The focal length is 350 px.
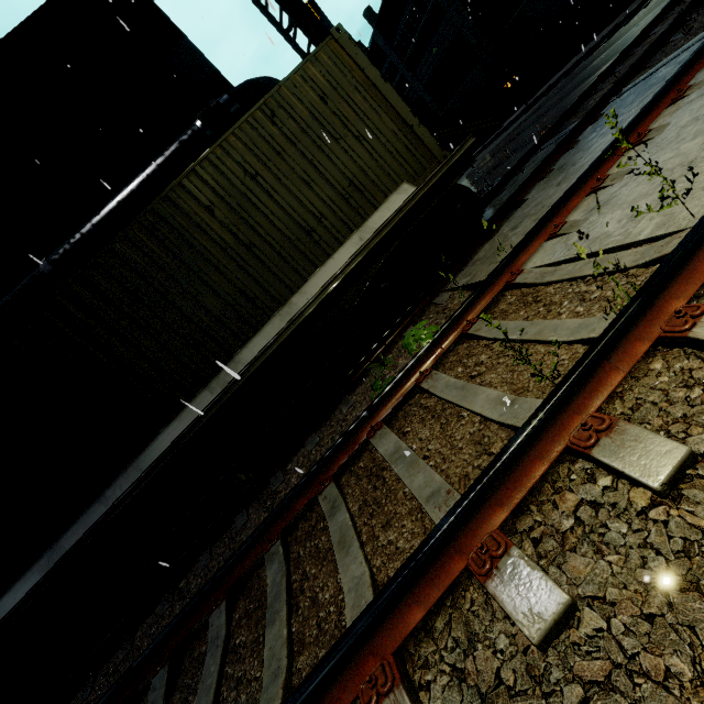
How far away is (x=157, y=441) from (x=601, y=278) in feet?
19.2

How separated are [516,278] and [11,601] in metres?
7.98

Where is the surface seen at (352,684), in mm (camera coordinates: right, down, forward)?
(3, 1579, 1670)

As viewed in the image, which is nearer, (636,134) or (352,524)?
(352,524)

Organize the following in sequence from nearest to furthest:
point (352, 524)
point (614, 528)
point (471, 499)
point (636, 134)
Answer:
1. point (614, 528)
2. point (471, 499)
3. point (352, 524)
4. point (636, 134)

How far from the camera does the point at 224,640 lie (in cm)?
304

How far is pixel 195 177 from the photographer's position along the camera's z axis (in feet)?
17.4

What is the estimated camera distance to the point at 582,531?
155 cm

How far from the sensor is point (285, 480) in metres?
5.23

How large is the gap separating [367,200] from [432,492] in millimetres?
4890

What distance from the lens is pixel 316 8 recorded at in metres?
10.4

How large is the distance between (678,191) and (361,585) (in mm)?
3775

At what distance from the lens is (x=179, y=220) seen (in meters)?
5.30

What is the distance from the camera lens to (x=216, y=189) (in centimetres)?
535

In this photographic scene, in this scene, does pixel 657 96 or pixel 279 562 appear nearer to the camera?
pixel 279 562

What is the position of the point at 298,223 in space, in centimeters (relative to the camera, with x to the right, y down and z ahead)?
(-85, -205, 562)

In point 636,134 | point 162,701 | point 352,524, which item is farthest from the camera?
point 636,134

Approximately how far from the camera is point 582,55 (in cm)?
2000

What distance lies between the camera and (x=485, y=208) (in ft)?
27.8

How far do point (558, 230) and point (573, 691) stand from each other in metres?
3.98

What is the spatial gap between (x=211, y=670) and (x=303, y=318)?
4096mm

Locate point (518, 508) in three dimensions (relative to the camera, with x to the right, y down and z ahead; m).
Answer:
(0.88, 0.83, 1.86)

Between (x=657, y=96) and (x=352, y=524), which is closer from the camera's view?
(x=352, y=524)
